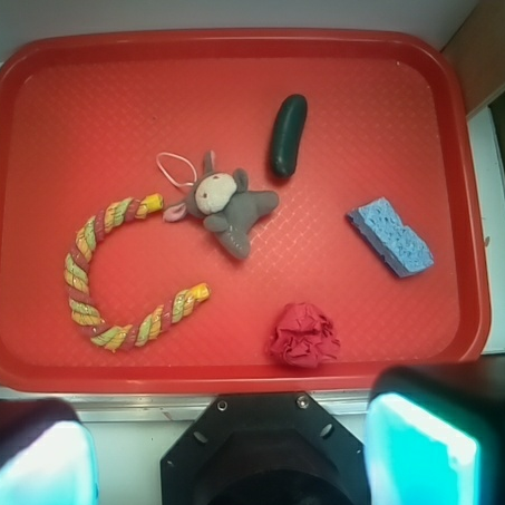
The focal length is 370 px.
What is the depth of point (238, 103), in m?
0.32
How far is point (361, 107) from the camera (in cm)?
31.9
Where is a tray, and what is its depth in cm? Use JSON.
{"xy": [230, 68], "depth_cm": 32.5}
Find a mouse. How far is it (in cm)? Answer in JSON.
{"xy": [230, 206], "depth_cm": 27.8}
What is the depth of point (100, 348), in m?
0.30
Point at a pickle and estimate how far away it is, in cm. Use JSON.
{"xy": [288, 135], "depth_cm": 29.5}
